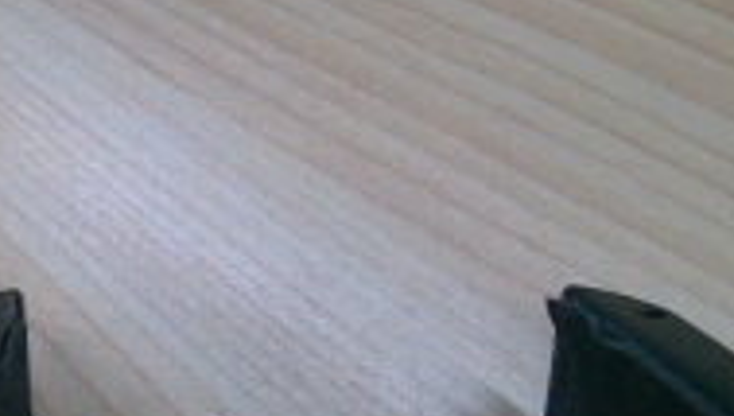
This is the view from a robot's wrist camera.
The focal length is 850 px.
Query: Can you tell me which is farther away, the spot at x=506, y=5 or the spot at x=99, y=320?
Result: The spot at x=506, y=5.
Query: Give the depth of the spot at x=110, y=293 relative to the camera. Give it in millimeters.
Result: 118 millimeters.
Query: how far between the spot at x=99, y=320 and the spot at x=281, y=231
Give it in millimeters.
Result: 31 millimeters.
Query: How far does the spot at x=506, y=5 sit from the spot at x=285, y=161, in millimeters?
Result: 54 millimeters.
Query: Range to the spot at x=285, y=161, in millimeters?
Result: 136 millimeters.
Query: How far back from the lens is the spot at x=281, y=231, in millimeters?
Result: 129 millimeters.
